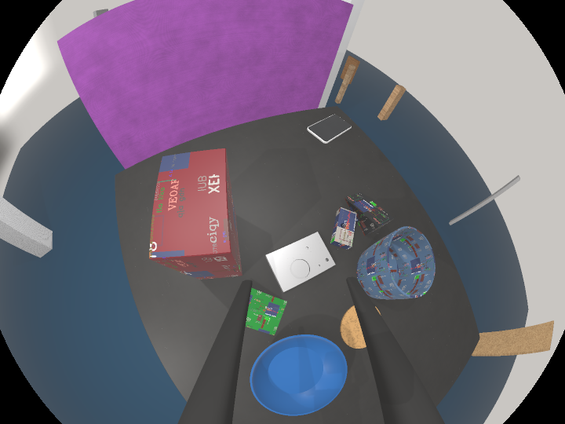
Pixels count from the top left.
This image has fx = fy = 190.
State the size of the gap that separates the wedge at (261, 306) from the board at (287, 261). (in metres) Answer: 0.013
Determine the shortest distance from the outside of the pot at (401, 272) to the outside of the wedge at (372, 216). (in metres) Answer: 0.025
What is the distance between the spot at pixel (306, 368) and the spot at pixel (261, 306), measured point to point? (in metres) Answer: 0.150
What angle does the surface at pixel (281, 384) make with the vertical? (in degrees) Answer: 90
